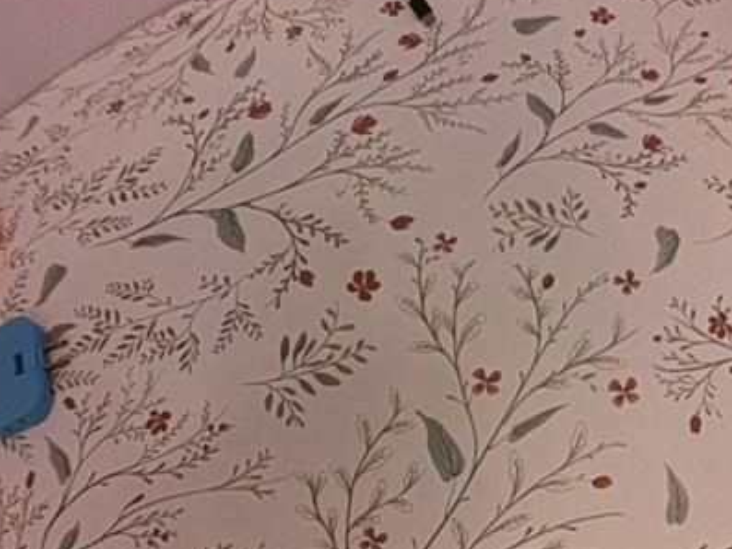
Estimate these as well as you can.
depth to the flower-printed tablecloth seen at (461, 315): 29.4 centimetres
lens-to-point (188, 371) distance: 31.7 centimetres
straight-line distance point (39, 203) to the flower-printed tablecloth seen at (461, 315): 30.9 centimetres
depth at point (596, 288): 28.3 centimetres
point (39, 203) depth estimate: 40.8 centimetres
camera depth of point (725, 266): 27.1 centimetres
